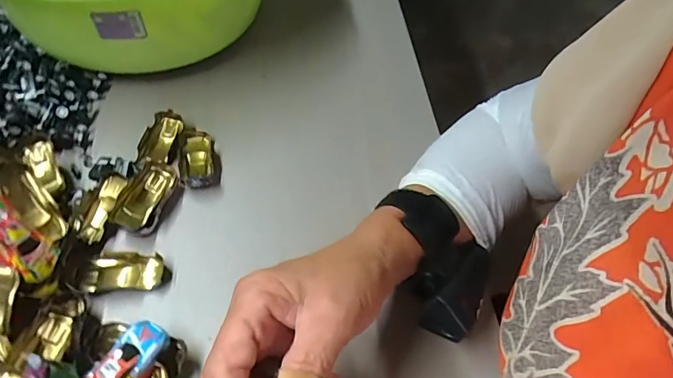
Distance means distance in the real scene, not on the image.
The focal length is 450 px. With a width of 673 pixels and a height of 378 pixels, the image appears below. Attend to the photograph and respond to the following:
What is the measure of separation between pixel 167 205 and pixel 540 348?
0.295 metres

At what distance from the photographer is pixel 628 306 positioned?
0.212 meters

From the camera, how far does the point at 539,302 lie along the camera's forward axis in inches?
10.13

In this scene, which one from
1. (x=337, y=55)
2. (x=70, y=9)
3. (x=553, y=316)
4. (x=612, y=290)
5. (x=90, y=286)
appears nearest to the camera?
(x=612, y=290)

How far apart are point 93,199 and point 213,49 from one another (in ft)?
0.657

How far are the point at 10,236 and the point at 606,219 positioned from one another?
0.360 metres

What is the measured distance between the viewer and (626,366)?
20.6 centimetres

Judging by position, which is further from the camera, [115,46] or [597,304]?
[115,46]

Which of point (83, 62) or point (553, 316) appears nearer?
point (553, 316)

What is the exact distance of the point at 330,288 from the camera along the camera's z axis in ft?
0.720

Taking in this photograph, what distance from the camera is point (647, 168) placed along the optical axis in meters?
0.216

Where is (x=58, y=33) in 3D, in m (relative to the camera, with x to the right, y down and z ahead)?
(-0.247, -0.138, 0.398)

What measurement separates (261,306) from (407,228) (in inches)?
4.21

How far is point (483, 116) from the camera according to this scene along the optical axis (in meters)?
0.379

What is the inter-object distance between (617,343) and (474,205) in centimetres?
12.9

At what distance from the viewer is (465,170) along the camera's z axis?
33.1 centimetres

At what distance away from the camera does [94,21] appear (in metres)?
0.383

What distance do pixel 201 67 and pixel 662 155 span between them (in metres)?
0.430

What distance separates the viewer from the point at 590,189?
24.8 cm

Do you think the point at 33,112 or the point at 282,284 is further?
the point at 33,112

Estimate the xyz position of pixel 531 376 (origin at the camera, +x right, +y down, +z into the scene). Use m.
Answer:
(0.108, 0.104, 0.249)

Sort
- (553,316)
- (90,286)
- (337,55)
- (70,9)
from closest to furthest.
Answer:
(553,316)
(90,286)
(70,9)
(337,55)

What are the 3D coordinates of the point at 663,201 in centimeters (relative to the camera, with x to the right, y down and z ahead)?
(15.0, 0.6, 20.5)
